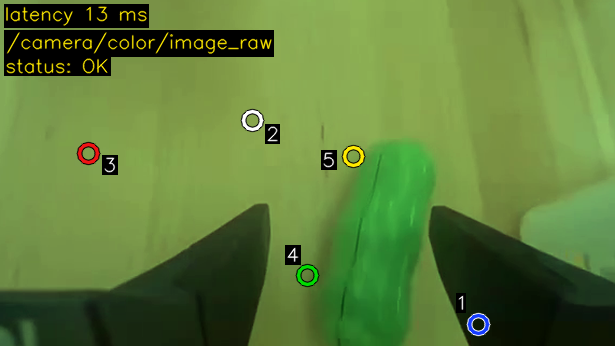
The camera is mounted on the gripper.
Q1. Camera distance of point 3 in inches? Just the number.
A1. 5.0

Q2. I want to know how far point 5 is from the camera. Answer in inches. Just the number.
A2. 6.0

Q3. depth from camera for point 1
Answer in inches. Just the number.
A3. 3.1

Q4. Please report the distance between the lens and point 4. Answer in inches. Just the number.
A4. 5.3

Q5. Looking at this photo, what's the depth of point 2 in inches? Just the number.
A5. 5.7

